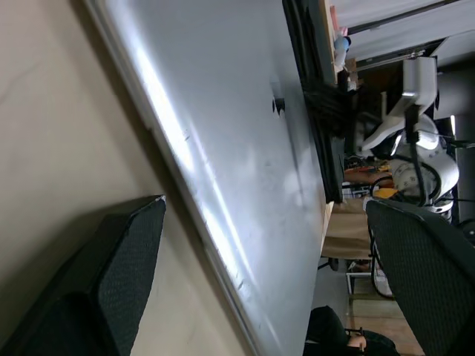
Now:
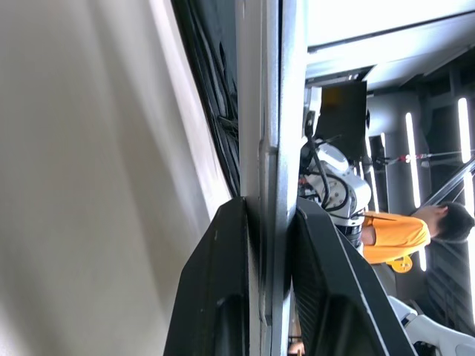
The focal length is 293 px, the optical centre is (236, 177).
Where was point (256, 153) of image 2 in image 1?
moved
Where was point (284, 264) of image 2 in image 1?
on the gripper
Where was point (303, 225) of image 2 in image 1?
on the gripper
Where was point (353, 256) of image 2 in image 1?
on the gripper
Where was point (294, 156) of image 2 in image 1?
moved
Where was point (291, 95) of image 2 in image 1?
moved
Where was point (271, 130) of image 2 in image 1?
moved
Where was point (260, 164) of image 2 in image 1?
moved
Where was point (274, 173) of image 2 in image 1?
moved
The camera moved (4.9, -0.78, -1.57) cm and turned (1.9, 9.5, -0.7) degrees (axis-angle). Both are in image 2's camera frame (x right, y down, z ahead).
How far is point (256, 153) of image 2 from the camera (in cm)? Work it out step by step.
Same point in image 1: it moved, so can't triangulate
Depth by eye ≈ 7.0 cm
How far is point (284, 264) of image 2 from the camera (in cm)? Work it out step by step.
Same point in image 1: it moves with the camera, so can't triangulate
Depth by eye ≈ 7.8 cm
